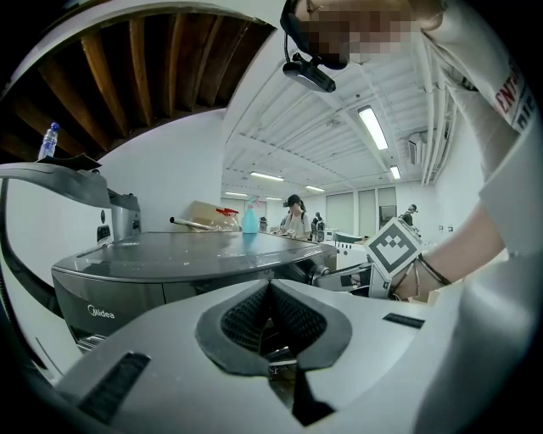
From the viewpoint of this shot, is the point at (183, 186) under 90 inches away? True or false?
true

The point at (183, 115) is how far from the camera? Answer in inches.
44.9 inches

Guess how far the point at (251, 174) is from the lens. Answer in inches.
145.8 inches

